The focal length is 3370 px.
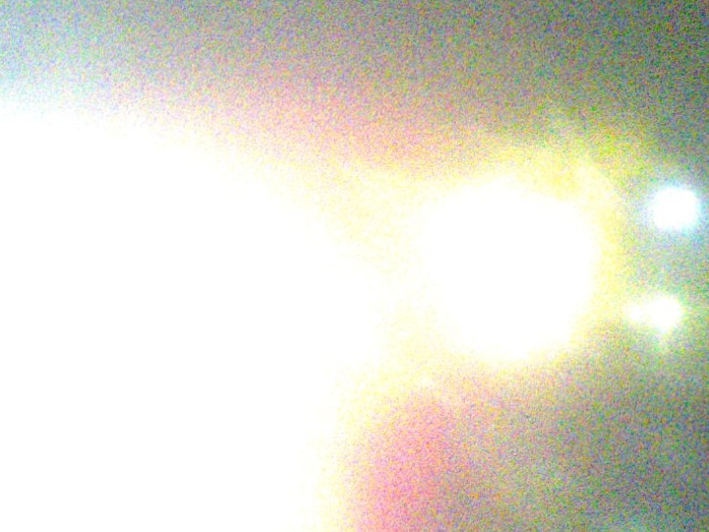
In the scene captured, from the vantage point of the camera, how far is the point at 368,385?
26855 millimetres

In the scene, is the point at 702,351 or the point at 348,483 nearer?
the point at 348,483

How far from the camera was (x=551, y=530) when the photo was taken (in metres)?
57.4

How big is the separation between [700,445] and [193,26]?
1288 centimetres

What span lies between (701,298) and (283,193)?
3105 centimetres

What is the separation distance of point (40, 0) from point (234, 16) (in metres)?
3.62

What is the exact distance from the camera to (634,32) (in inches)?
2256

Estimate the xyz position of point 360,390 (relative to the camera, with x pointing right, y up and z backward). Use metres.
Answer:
(0.05, -0.99, -26.92)

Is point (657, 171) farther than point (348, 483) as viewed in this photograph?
Yes

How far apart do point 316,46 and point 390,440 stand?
3570cm

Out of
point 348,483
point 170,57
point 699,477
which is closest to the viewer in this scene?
point 348,483

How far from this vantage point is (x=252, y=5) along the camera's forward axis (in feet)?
204

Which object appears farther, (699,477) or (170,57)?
(170,57)

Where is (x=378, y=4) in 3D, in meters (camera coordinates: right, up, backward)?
(0.43, 4.69, -60.81)

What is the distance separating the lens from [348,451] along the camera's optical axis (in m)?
26.8

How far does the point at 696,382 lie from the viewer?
57.3m

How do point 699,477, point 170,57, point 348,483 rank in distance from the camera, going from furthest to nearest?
point 170,57 → point 699,477 → point 348,483

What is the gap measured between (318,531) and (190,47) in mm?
36789

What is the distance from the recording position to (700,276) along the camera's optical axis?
57.3 meters

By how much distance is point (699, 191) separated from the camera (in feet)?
188

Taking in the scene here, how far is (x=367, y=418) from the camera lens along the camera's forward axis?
27.0m

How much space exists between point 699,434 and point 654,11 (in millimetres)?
7169

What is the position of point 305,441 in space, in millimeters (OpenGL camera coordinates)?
(-394, -1381, -26802)
